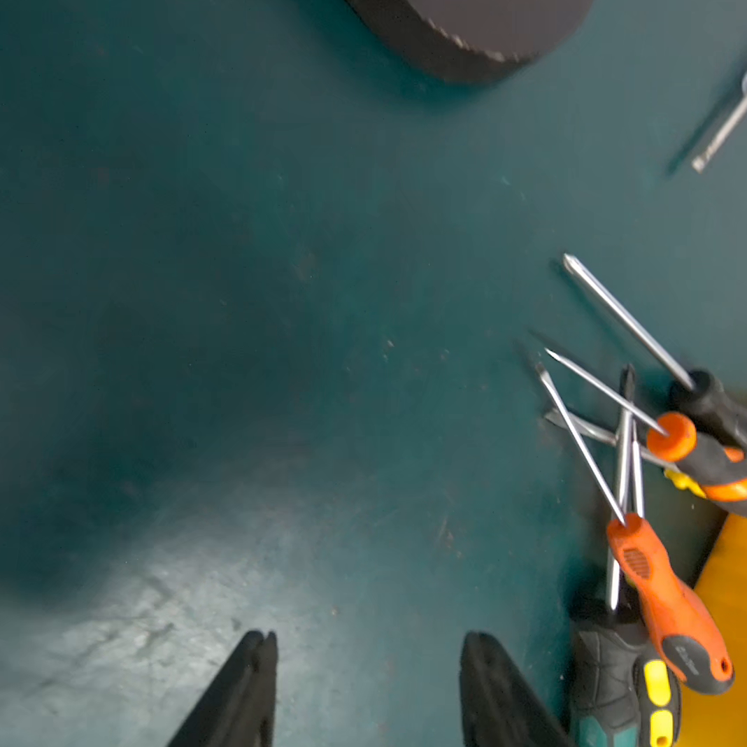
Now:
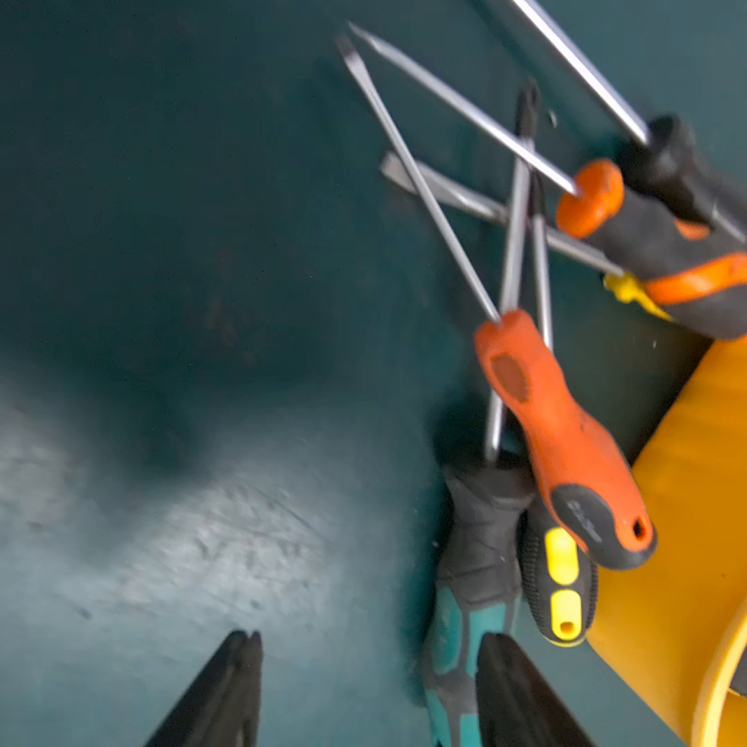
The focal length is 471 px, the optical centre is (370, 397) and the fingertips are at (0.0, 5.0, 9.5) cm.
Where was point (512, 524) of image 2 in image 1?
[632, 662]
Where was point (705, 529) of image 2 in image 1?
out of view
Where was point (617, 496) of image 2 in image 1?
[711, 643]
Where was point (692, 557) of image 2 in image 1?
out of view
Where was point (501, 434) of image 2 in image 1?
[619, 595]
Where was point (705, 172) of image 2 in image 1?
[729, 406]
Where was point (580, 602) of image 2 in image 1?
[671, 719]
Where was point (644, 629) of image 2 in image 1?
[723, 744]
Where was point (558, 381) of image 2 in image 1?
[667, 564]
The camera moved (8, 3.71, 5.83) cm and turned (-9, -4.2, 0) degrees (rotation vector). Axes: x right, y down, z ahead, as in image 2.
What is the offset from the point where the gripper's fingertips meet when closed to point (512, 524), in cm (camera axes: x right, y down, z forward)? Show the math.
Match in image 1: (632, 662)
Lens distortion: small
Without the rotation = (632, 662) rotated by (9, 4.2, 0) degrees = (658, 581)
Parallax in x = 658 - 512 = 146 px
Pixels from centre = 658 - 370 = 288 px
Depth = (focal length × move right - pixels from centre × move ahead) / parallax = (471 × 8 - 288 × 5.83) / 146 = (3768 - 1679.04) / 146 = 2088.96 / 146 = 14.3 cm
Right of the camera ≈ 4.3 cm
Down from the camera ≈ 3.6 cm
Offset = (right, down, depth) - fingertips = (4.3, 3.6, 14.3) - (0.0, 5.0, 9.5) = (4.3, -1.4, 4.8) cm
Would closing now pinch that exact spot? no
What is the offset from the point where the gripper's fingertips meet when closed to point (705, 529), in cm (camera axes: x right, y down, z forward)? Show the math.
Match in image 1: out of view, so can't triangulate
Estimated depth ≈ 15.7 cm
Right of the camera ≈ 11.2 cm
Down from the camera ≈ 4.1 cm
Offset = (right, down, depth) - fingertips = (11.2, 4.1, 15.7) - (0.0, 5.0, 9.5) = (11.2, -0.9, 6.2) cm
Would closing now pinch that exact spot? no
